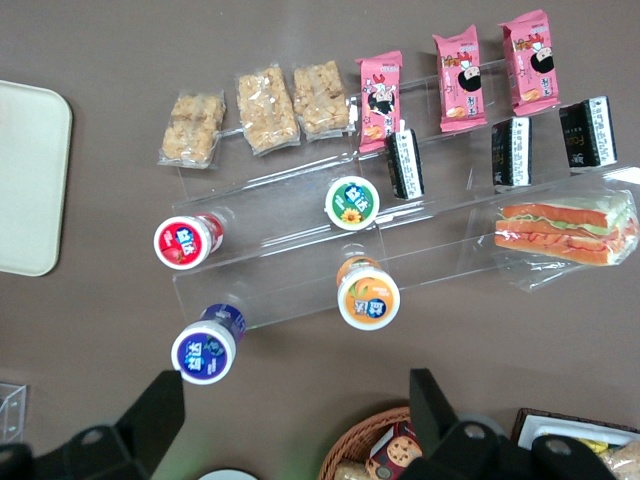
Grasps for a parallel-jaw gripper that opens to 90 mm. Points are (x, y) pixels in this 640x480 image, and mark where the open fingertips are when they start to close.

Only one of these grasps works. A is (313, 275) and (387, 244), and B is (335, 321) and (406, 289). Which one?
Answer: B

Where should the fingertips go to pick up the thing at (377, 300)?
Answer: [[329, 308], [400, 275]]

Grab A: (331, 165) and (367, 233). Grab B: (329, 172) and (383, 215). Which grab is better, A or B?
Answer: B

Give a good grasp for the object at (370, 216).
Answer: [[312, 204], [387, 195]]

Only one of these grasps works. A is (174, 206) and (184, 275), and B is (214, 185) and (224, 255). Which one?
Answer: A

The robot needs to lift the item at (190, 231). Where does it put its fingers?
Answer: [[176, 207], [203, 271]]

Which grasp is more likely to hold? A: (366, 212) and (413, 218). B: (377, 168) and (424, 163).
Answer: B

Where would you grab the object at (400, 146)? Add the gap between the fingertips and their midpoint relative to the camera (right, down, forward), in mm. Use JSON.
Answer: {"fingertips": [[379, 170], [423, 162]], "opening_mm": 51, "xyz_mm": [88, -85, 442]}

